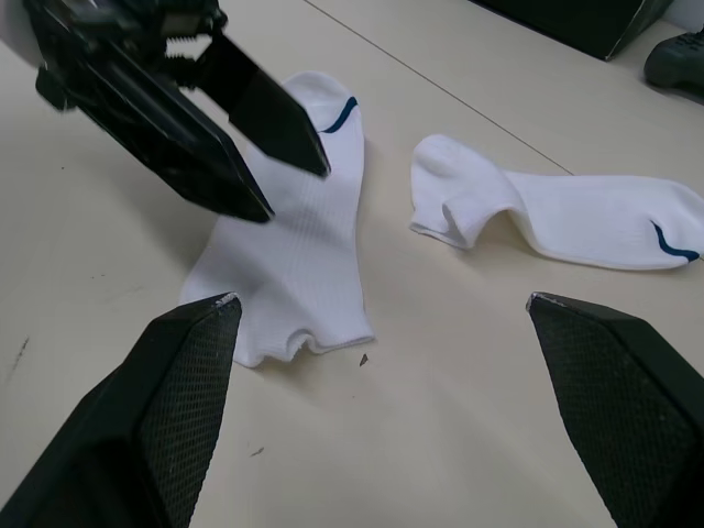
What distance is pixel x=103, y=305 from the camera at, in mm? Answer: 201 mm.
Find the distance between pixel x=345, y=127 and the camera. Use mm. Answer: 315 mm.
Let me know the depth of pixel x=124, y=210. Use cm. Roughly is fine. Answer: 24 cm.
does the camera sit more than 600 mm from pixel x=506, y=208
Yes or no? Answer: No.
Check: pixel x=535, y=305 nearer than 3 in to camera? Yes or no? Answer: No.
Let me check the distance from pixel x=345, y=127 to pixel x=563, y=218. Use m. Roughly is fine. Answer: 0.16 m.
